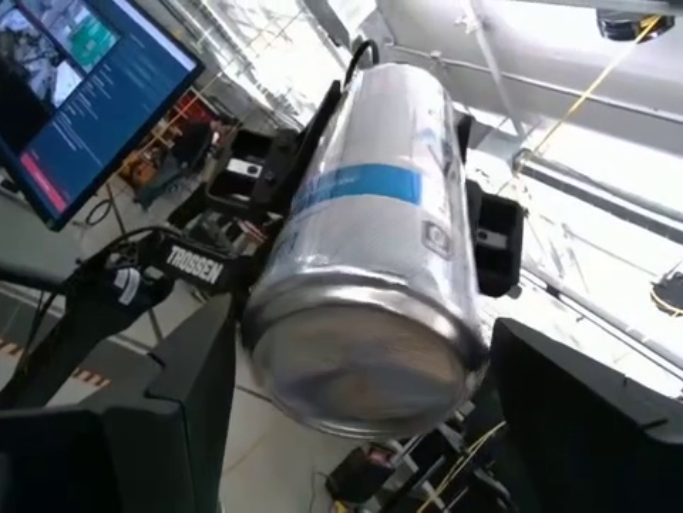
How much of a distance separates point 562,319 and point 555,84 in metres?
1.81

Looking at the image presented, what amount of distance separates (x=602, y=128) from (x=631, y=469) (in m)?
3.31

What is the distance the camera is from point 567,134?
3143mm

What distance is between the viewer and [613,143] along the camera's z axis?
2869 mm

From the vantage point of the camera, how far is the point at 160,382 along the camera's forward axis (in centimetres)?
7.1

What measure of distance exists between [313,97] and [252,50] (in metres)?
0.70

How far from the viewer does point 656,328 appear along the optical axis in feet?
10.76

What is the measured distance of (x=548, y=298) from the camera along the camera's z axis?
369.2 cm

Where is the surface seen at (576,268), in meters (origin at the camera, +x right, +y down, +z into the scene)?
(1.870, 0.096, 3.622)

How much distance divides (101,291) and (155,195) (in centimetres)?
399.1

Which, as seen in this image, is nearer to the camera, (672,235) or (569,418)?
(569,418)

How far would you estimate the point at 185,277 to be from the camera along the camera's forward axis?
45.7 cm

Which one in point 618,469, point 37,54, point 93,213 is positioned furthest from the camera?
point 93,213

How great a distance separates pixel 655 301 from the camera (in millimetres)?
3040

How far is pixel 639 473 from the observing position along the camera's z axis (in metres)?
0.06

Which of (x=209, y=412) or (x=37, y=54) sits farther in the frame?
(x=37, y=54)

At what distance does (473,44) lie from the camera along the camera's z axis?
3034 millimetres

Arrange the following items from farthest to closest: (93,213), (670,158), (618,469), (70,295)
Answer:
(93,213)
(670,158)
(70,295)
(618,469)

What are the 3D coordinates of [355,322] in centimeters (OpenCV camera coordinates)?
(0.3, 1.3, 9.1)

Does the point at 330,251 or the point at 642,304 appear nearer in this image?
the point at 330,251

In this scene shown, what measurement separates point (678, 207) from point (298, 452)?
3019 millimetres

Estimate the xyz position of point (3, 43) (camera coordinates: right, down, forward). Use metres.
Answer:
(-0.719, -0.452, 0.977)

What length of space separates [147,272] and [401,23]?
137.35 inches
